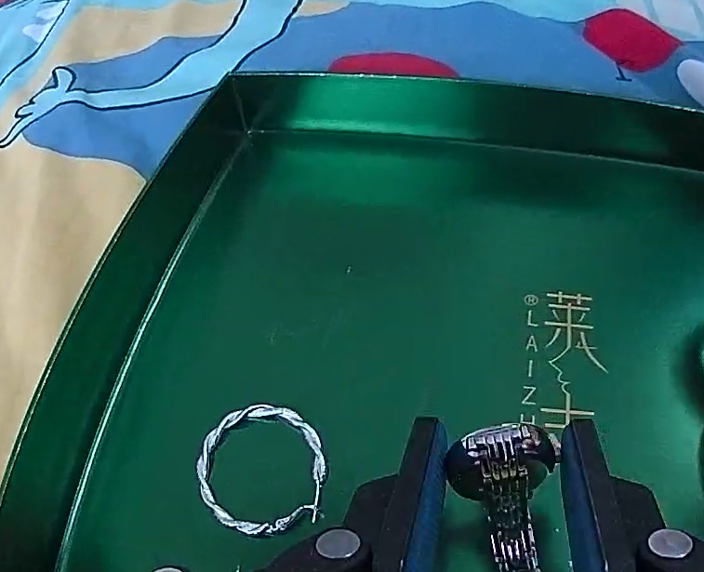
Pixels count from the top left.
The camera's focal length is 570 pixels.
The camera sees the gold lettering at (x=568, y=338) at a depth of 171 millimetres.
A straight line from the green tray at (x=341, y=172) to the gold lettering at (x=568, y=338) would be 113 millimetres long.
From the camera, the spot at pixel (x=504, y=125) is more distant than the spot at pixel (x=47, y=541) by 76 millimetres.
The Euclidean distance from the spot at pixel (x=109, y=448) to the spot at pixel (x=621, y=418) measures 160 millimetres.
